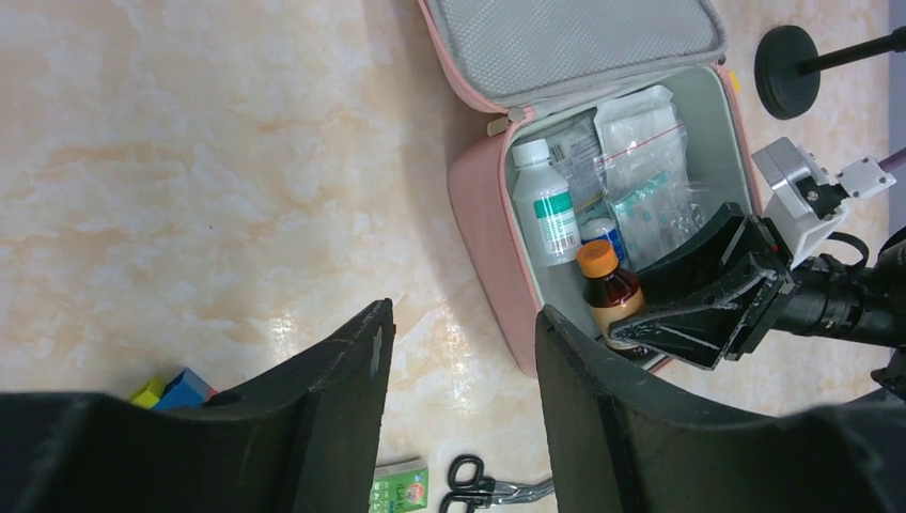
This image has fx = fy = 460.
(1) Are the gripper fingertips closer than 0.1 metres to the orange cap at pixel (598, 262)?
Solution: no
